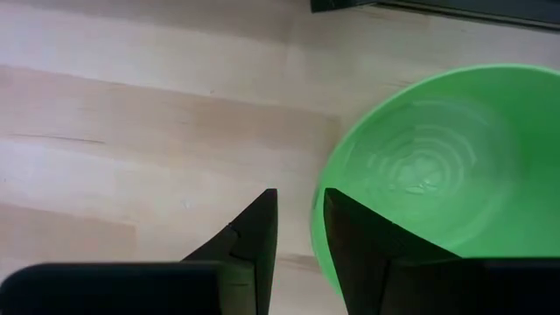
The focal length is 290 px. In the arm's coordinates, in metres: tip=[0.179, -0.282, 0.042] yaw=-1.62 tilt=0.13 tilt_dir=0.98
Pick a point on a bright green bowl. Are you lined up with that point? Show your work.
Bright green bowl: pixel (446, 160)
Going straight down, the gripper lands at: (308, 164)
Offset right in the image ≈ 0.067 m
Offset up in the image ≈ 0.007 m
Image right, in the arm's axes = (cos(yaw), sin(yaw)) = (cos(-1.62), sin(-1.62)) = (-0.049, -0.999)
Image up, in the arm's axes = (-sin(yaw), cos(yaw)) = (0.999, -0.049)
Move = offset right × image right + offset up × image up = 0.067 × (-0.049, -0.999) + 0.007 × (0.999, -0.049) = (0.004, -0.067) m
New position = tip + move = (0.179, -0.282) + (0.004, -0.067) = (0.183, -0.349) m
Length of the move = √(0.004² + (-0.067)²) = 0.067 m
Lined up (within 0.02 m)? 0.067 ≥ 0.02, so no
